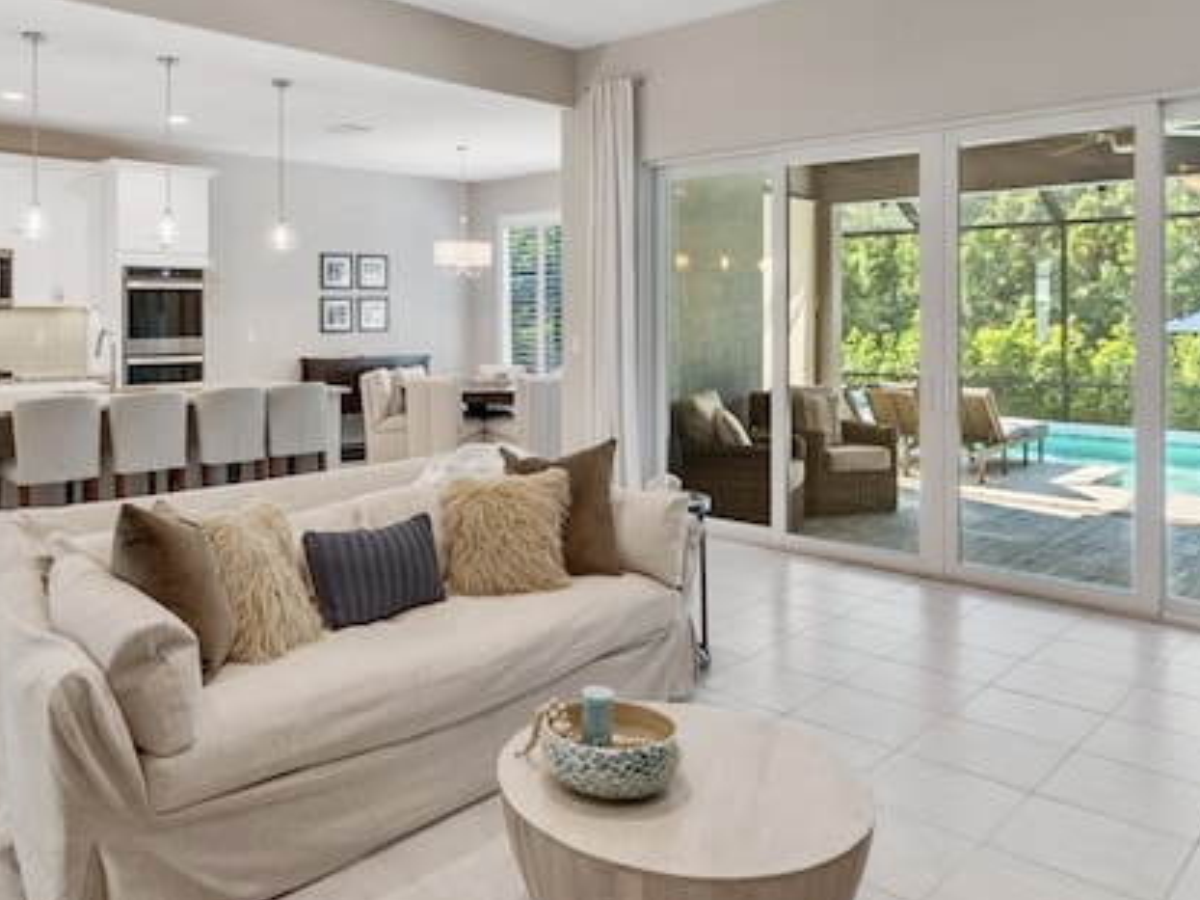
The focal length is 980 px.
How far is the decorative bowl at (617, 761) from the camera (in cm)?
192.4
